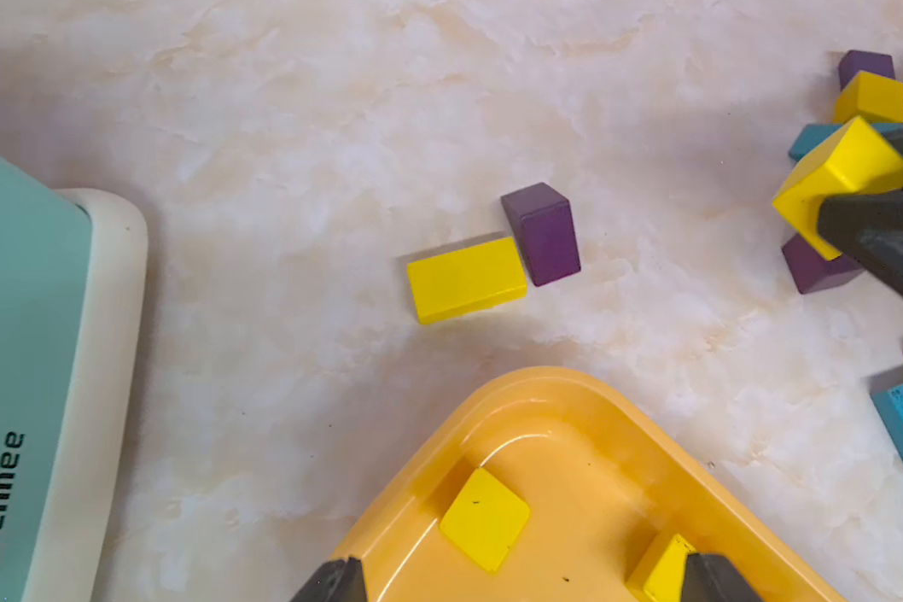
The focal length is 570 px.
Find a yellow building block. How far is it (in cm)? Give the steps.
Location: (486, 516)
Edges: (455, 499), (515, 539)
Size in the image = √((515 − 455)² + (539 − 499)²) = 72 px
True size ≈ 3.0 cm
Distance = focal length × true size / size in the image = 570 × 3.0 / 72 = 23.8 cm
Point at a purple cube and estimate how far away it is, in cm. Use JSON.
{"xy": [538, 210], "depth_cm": 30.6}
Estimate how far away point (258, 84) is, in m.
0.360
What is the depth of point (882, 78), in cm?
35.5
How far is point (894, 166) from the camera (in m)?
0.200
